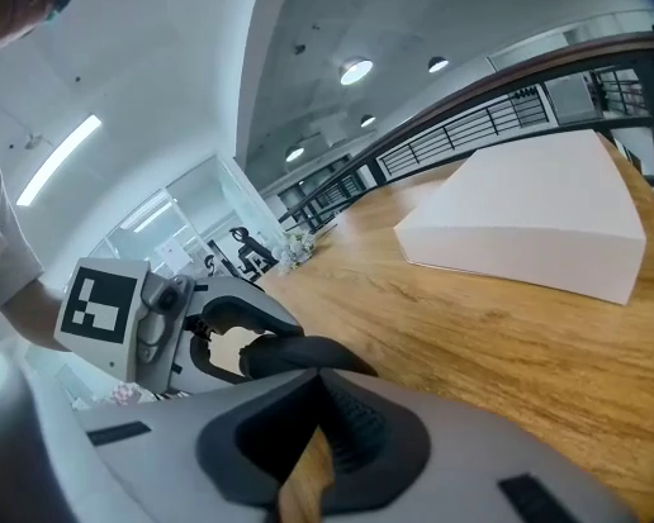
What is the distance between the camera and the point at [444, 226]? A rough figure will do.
Depth: 17 centimetres.

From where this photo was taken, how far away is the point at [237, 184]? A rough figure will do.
About 248 centimetres.

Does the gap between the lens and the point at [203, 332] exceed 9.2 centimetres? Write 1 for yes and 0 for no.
1

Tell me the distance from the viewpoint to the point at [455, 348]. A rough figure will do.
Roughly 13 centimetres.

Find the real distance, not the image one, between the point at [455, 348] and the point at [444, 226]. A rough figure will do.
~11 centimetres

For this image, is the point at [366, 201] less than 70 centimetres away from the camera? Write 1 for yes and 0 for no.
0

